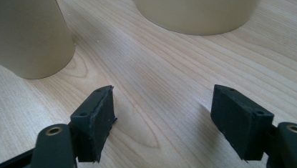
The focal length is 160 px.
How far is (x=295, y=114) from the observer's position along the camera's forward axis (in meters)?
0.106

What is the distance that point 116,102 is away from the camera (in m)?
0.111

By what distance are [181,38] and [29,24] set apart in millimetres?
113

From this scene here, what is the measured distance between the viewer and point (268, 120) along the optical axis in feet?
0.200

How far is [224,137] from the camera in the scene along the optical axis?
9.9cm

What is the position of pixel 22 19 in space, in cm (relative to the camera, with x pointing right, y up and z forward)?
(-7.0, 3.6, 8.6)

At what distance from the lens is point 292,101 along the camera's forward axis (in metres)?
0.111

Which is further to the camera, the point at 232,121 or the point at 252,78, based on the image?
the point at 252,78

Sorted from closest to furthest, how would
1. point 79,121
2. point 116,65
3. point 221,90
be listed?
1. point 79,121
2. point 221,90
3. point 116,65

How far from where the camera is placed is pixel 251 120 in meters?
0.062

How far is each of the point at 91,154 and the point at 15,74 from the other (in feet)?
0.353

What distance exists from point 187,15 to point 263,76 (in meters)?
0.078

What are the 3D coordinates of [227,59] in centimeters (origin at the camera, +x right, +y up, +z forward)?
(6.7, 2.1, 13.1)

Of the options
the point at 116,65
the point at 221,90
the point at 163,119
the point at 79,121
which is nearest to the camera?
the point at 79,121

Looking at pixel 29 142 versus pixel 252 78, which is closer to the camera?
pixel 29 142

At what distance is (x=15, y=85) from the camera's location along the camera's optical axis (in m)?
0.118

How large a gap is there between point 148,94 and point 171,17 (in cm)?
7.4

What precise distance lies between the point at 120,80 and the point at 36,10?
0.066 metres

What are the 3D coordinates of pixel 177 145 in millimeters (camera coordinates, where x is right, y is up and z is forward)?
(18, -38, 96)

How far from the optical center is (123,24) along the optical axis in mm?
153

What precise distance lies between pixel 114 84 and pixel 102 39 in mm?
52

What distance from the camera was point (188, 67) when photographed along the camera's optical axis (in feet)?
0.415

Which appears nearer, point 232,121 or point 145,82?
point 232,121
